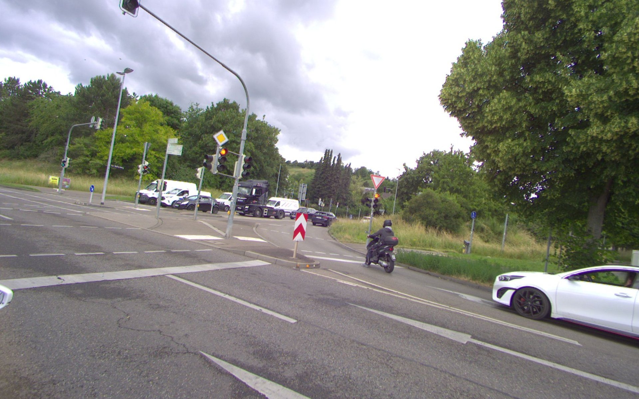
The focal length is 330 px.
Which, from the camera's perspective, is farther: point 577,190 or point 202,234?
point 202,234

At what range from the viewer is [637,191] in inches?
339

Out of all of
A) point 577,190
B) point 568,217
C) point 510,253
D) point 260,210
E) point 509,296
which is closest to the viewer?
point 509,296

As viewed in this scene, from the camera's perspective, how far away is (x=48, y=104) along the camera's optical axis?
48.8 m

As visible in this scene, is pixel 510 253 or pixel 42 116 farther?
pixel 42 116

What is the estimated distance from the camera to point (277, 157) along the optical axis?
64978 millimetres

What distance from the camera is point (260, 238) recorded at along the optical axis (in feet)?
46.3

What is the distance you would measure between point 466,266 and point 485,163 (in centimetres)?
445

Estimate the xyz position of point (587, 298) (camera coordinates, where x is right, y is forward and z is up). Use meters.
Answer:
(5.10, 6.28, -1.66)

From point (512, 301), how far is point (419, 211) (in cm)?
2007

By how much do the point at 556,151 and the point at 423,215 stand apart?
16.4 m

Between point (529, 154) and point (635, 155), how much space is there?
282 centimetres

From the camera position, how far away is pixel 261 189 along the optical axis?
3372 cm

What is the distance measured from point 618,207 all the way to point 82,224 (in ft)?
57.5

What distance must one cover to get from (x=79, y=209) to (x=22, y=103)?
5662cm

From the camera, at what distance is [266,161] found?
205 ft

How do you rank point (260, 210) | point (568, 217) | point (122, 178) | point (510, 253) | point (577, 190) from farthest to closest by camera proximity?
point (122, 178) → point (260, 210) → point (510, 253) → point (568, 217) → point (577, 190)

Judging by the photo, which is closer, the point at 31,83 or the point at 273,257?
the point at 273,257

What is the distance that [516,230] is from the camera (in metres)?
29.2

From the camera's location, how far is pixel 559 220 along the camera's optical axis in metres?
11.9

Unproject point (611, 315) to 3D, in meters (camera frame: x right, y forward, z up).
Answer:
(5.34, 6.03, -1.89)

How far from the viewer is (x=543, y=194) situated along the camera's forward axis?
464 inches

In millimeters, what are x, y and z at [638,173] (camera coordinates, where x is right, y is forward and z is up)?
(7713, 7969, 827)
